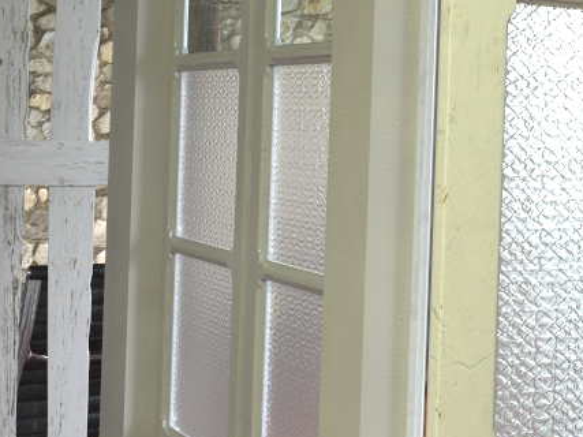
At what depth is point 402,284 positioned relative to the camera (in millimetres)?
1950

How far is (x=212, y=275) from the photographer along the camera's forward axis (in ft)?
8.89

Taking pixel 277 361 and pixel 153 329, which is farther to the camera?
pixel 153 329

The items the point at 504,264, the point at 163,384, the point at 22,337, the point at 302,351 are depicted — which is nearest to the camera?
the point at 504,264

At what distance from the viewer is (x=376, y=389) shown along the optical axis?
1.94m

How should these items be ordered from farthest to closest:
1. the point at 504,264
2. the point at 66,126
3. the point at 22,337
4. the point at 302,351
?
the point at 22,337 > the point at 66,126 > the point at 302,351 > the point at 504,264

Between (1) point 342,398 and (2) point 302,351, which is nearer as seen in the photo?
(1) point 342,398

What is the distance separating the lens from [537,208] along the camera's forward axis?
3.49ft

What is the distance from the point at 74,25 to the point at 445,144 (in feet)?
7.84

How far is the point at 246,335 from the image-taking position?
8.25ft

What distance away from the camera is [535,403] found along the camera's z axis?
1078 millimetres

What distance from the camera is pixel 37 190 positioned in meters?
6.15

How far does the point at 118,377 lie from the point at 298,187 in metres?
0.89

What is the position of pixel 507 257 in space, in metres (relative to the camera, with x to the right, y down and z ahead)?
(0.19, 0.03, 1.05)

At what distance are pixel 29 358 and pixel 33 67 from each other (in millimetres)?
2751

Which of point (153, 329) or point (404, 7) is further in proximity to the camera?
point (153, 329)

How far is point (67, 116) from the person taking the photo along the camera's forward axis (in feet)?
10.7

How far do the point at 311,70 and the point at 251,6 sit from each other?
29 cm

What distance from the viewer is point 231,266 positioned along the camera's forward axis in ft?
8.47

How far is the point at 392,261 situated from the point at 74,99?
61.3 inches

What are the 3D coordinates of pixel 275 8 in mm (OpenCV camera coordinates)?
(-33, -423, 2420)

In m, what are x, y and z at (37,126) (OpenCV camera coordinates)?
(-1.27, -0.47, 6.12)

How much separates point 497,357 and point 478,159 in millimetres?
177
